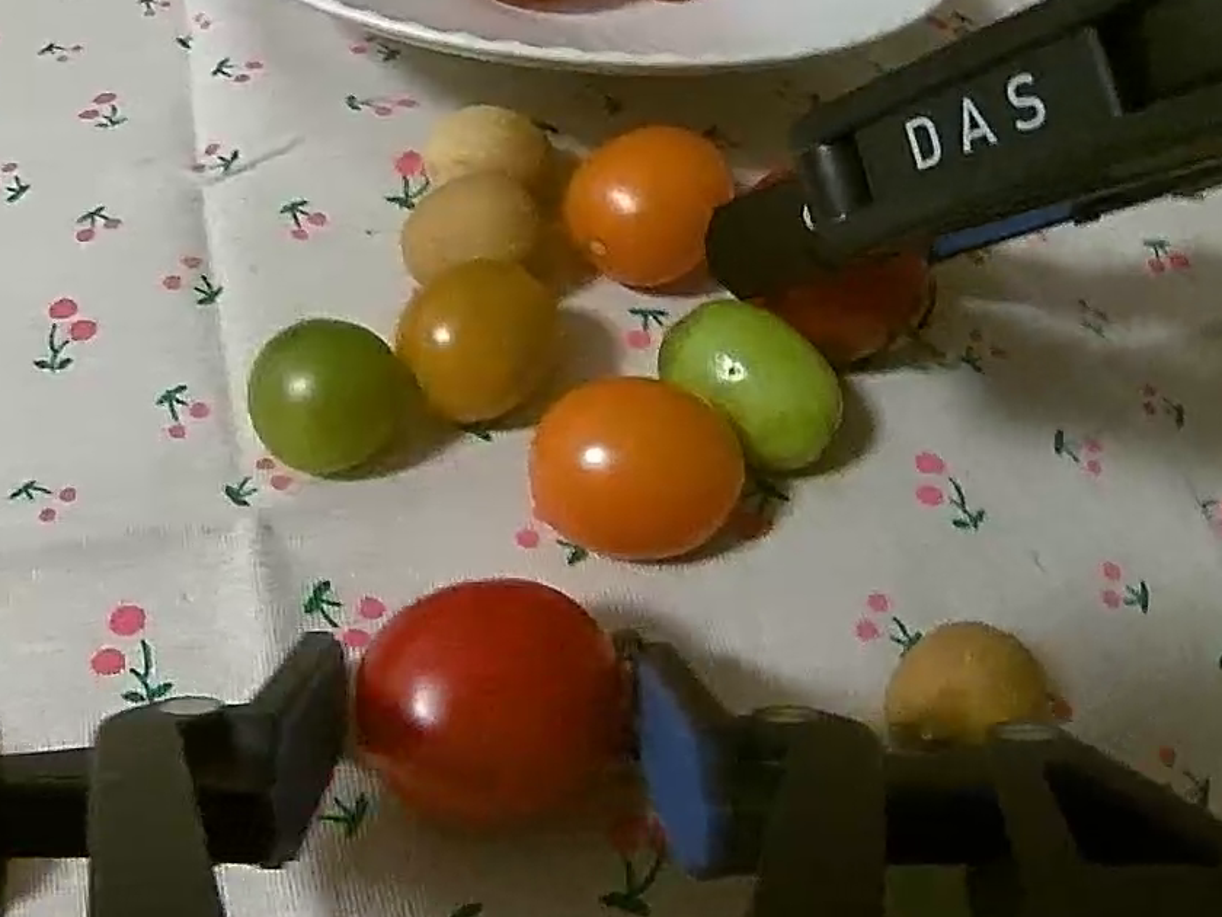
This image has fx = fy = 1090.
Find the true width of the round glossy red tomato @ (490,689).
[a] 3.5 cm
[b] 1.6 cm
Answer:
a
